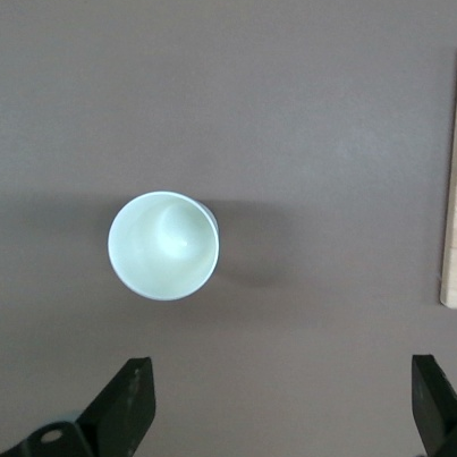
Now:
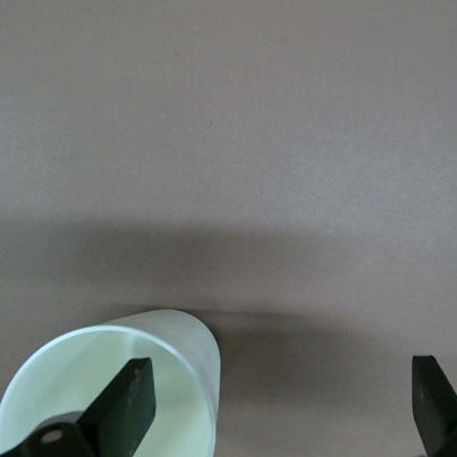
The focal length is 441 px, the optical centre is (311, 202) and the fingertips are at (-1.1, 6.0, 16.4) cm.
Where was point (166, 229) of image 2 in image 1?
[180, 151]
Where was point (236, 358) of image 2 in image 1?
[226, 228]
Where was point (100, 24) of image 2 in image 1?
[128, 19]
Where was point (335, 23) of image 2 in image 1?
[282, 14]
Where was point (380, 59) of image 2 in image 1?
[311, 37]
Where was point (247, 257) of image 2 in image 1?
[231, 168]
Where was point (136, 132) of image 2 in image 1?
[157, 89]
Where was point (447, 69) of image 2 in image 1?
[355, 43]
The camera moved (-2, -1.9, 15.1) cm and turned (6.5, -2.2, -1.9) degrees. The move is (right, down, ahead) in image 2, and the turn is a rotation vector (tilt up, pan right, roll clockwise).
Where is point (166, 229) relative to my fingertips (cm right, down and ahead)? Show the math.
Same point in image 1: (180, 151)
Lens distortion: small
With the camera's turn undone = (180, 151) rotated by (-6.5, 2.2, 1.9) degrees = (200, 198)
Parallax in x = 200 - 166 = 34 px
Pixels from centre = 200 - 311 = -111 px
Depth = (focal length × move right - pixels from centre × move ahead) / parallax = (441 × (-2) - (-111) × 15.1) / 34 = (-882 - (-1676.1)) / 34 = 794.1 / 34 = 23.4 cm
Right of the camera = (x - centre x) × depth / focal length = (166 - 311) × 23.4 / 441 = -7.7 cm
Down from the camera = (y - centre y) × depth / focal length = (229 - 202) × 23.4 / 441 = 1.4 cm
Offset = (right, down, depth) - fingertips = (-7.7, 1.4, 23.4) - (-1.1, 6.0, 16.4) = (-6.6, -4.6, 7.0) cm
If I closed now, would that point be between the fingertips? no
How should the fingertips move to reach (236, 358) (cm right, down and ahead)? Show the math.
Same point in image 1: (226, 228)
Lens distortion: small
With the camera's turn undone = (226, 228) rotated by (-6.5, 2.2, 1.9) degrees = (241, 276)
Parallax in y = 276 - 358 = -82 px
Pixels from centre = 276 - 202 = 74 px
Depth = (focal length × move down - pixels from centre × move ahead) / parallax = (441 × (-1.9) - 74 × 15.1) / (-82) = (-837.9 - 1117.4) / (-82) = -1955.3 / (-82) = 23.8 cm
Right of the camera = (x - centre x) × depth / focal length = (236 - 311) × 23.8 / 441 = -4.0 cm
Down from the camera = (y - centre y) × depth / focal length = (358 - 202) × 23.8 / 441 = 8.4 cm
Offset = (right, down, depth) - fingertips = (-4.0, 8.4, 23.8) - (-1.1, 6.0, 16.4) = (-2.9, 2.4, 7.4) cm
If I closed now, would that point be between the fingertips? no
